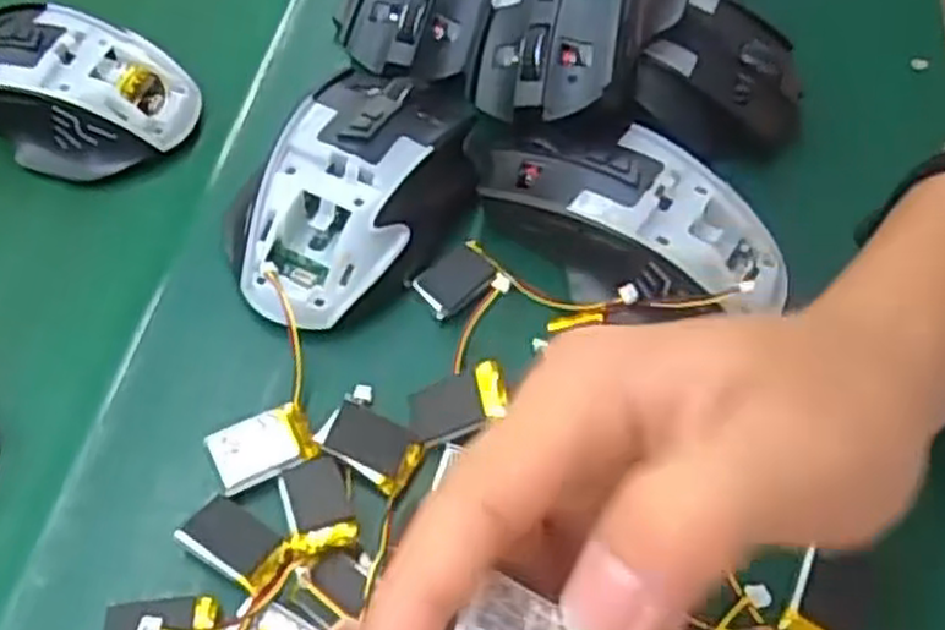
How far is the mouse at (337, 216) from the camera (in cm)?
35.3
